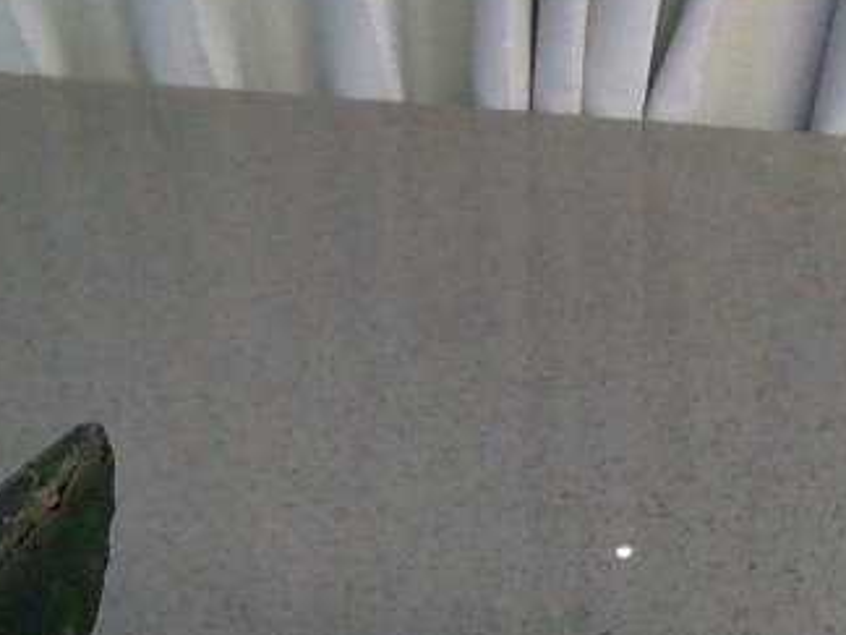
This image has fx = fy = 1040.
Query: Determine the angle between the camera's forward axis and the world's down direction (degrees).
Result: About 53 deg
